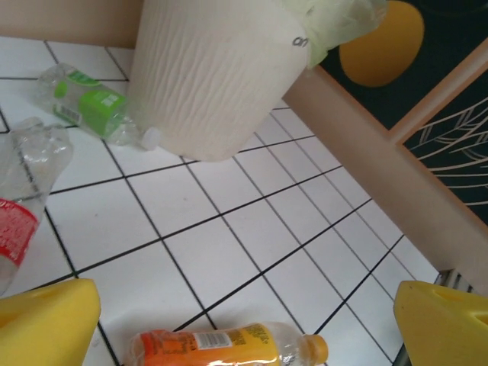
Please report the offset of the label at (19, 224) from the fingertips as a signed x, y, z triple in cm along the camera axes x right, y down, z forward.
-18.9, -0.1, 15.8

State the position of the orange-labelled bottle relative to the fingertips of the gripper as x, y, z values in cm, with the camera axes being x right, y down, z forward.
1.3, 11.2, 18.3

